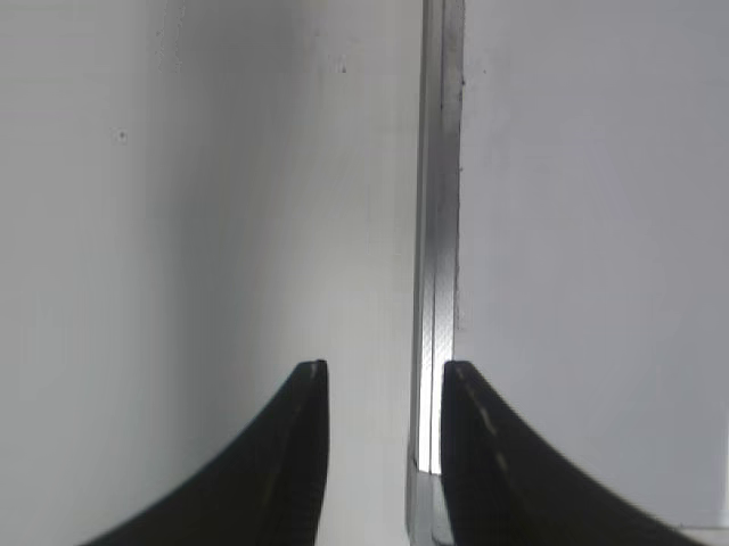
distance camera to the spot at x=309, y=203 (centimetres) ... 29
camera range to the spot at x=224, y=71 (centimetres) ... 29
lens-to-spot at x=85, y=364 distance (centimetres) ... 29
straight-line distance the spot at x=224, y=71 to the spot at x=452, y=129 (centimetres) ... 12
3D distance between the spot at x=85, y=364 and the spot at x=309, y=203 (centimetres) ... 14
